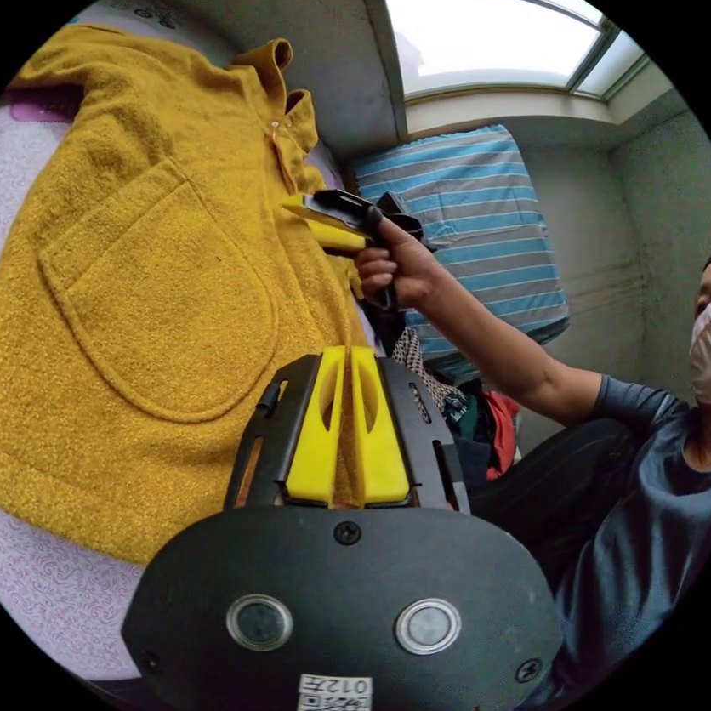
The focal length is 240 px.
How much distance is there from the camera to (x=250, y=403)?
0.219m

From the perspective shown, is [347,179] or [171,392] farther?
[347,179]

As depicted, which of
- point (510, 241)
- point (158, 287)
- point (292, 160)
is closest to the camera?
point (158, 287)

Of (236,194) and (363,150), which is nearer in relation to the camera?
(236,194)

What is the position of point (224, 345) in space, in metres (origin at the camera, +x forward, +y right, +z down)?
(0.208, -0.126, -0.009)

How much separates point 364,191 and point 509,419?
1.587 metres

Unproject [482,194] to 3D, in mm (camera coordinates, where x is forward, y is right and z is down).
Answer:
(1031, 712, -873)

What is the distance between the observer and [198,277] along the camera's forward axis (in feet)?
0.629

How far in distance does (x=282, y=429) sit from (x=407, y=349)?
3.393 ft

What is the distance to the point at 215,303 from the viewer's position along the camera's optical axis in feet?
0.680

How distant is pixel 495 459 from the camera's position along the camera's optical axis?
46.39 inches

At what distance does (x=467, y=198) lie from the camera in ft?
3.463

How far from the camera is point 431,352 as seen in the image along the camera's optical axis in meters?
1.339

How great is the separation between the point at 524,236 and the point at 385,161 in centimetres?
89.1

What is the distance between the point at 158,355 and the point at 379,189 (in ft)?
4.599

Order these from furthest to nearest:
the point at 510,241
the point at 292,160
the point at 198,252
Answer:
the point at 510,241, the point at 292,160, the point at 198,252

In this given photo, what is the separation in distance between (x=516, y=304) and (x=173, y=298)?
4.753ft

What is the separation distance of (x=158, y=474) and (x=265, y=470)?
131 mm

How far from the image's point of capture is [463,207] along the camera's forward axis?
3.518 feet

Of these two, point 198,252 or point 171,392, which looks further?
point 198,252

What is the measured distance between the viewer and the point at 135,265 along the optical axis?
131 mm

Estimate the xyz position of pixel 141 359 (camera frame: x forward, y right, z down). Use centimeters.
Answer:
(13.0, -15.5, 0.3)

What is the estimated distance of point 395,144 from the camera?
43.32 inches
